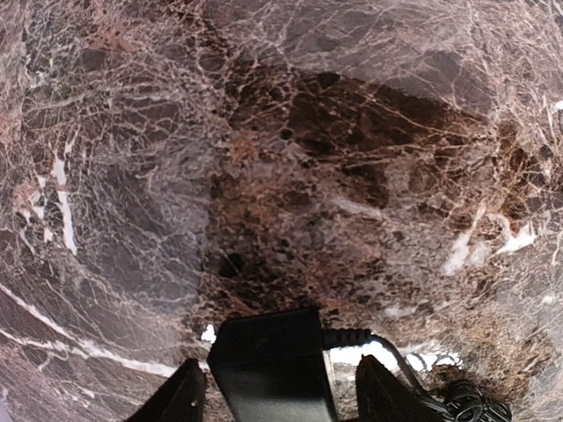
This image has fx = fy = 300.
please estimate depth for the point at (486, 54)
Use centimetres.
roughly 7.5 centimetres

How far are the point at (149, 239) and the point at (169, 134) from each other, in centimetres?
roughly 3.7 centimetres

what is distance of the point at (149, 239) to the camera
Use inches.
roughly 3.9 inches

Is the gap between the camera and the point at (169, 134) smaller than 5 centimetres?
nope

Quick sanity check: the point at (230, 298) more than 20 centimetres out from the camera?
nope

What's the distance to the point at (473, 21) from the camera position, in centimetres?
roughly 7.2 centimetres

